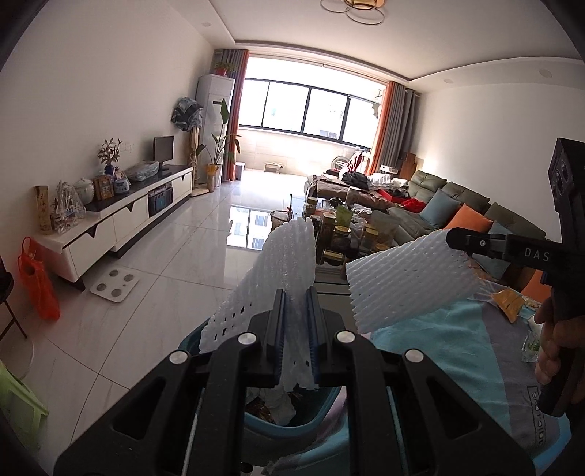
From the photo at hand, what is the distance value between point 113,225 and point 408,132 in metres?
4.379

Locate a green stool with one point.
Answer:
(18, 406)

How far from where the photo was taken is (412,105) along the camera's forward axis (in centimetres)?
315.8

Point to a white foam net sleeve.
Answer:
(278,264)

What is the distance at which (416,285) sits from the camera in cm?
17.0

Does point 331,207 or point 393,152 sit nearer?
point 331,207

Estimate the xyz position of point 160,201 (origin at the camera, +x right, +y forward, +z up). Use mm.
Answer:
(-1285, 1865, 334)

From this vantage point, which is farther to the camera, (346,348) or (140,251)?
(140,251)

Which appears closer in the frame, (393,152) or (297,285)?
(297,285)

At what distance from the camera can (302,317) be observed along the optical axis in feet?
0.350

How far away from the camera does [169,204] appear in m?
2.055

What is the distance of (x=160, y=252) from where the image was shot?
1.515m

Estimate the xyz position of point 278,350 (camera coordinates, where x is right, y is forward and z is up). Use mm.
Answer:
(-6, 73, -41)

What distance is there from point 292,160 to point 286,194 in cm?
174.4

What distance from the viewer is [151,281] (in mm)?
1210

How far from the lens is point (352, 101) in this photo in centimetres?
436.3

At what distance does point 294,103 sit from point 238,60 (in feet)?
6.097

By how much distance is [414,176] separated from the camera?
9.606 ft

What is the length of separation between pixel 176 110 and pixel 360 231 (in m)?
2.757

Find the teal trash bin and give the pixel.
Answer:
(314, 417)
